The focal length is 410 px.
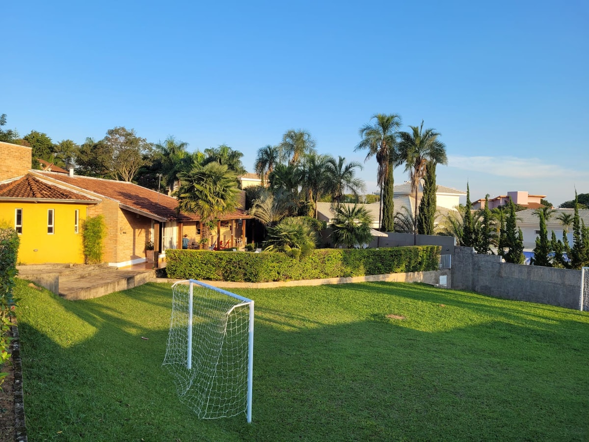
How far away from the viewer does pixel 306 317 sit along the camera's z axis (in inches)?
516

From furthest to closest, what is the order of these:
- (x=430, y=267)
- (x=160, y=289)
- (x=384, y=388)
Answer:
(x=430, y=267) → (x=160, y=289) → (x=384, y=388)

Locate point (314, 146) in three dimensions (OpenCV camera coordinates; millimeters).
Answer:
(2115, -7913, 43938)

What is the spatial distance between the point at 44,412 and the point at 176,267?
43.8 feet

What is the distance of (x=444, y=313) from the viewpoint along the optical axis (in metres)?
14.9

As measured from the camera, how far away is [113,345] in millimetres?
7934

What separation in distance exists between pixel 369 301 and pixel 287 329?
5575 mm

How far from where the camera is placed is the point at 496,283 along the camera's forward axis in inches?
854

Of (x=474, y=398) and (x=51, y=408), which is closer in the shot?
(x=51, y=408)

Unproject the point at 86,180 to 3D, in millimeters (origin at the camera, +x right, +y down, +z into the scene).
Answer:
(-11492, -2239, 22828)

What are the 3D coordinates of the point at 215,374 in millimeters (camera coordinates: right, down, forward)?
(-1497, 2915, 7848)

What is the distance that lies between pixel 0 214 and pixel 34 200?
136cm

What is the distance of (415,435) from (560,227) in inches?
2077

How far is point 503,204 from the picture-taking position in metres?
73.8

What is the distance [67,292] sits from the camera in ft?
42.4

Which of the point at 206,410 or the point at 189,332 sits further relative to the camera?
the point at 189,332

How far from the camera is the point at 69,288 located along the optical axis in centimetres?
1375

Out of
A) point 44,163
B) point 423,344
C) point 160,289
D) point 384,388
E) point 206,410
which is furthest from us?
point 44,163

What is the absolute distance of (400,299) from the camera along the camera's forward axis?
16828 millimetres

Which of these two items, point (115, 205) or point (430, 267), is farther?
point (430, 267)

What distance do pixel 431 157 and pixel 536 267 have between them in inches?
527

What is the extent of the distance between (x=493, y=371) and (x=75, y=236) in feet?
55.5

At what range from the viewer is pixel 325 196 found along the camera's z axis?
38.2m
